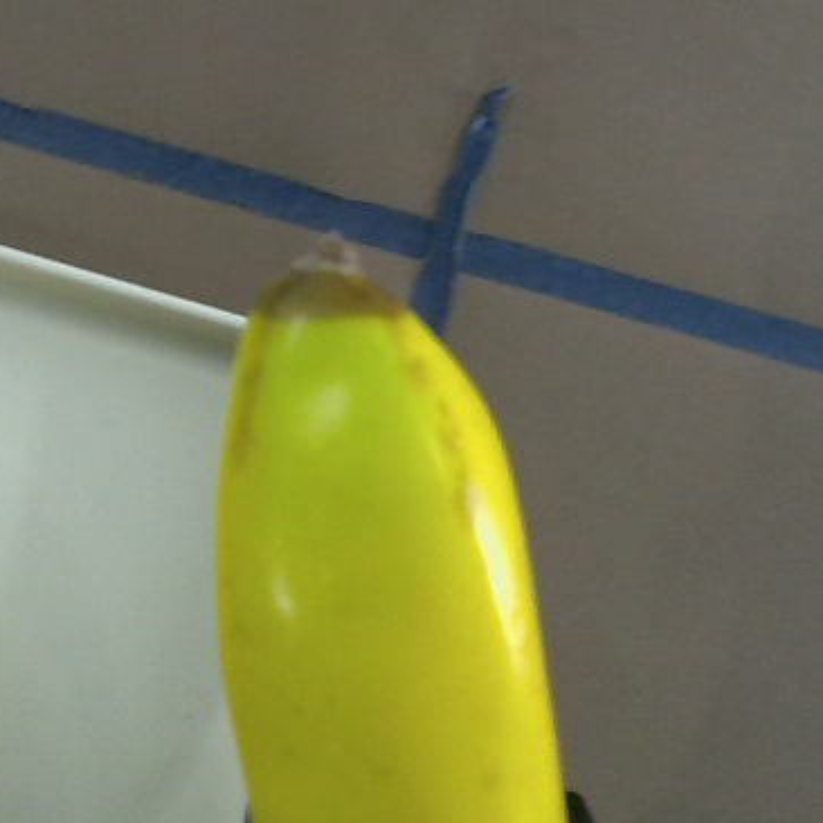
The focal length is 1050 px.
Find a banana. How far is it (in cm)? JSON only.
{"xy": [381, 646], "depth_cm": 12.7}
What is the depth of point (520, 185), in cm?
24.7
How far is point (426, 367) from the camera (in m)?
0.156
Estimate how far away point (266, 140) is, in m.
0.246
